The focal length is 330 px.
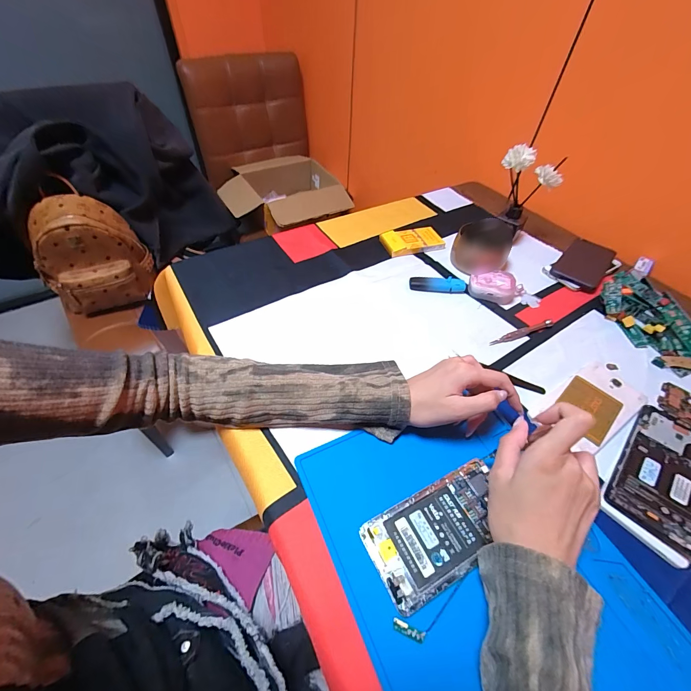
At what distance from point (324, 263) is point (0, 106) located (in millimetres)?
799

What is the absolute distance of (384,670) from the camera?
23.7 centimetres

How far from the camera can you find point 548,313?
19.35 inches

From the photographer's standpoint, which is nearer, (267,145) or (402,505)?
(402,505)

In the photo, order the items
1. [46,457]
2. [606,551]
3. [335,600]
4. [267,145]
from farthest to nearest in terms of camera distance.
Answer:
1. [267,145]
2. [46,457]
3. [606,551]
4. [335,600]

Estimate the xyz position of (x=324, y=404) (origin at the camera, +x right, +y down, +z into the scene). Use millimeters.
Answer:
(-21, 59, 334)

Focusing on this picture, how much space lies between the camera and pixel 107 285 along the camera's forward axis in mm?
793

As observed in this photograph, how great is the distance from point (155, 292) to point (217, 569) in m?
0.418

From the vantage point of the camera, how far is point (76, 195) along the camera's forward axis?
723 mm

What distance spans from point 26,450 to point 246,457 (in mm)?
1113

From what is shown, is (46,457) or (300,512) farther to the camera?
(46,457)

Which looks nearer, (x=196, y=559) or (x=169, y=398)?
(x=169, y=398)

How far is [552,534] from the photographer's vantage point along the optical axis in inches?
9.06

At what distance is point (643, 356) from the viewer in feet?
1.447

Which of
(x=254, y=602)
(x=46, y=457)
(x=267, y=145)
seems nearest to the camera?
(x=254, y=602)

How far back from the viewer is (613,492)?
0.315 metres

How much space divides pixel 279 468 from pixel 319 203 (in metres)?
1.038

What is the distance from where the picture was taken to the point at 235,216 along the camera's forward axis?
1027mm

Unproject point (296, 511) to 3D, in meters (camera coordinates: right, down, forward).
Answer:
(-0.044, 0.151, 0.301)

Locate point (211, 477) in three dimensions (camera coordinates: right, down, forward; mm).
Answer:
(-437, 430, 1084)

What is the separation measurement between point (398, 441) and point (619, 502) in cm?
20.8

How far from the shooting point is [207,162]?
115.4 cm

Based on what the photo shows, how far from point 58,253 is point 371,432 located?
0.804 m
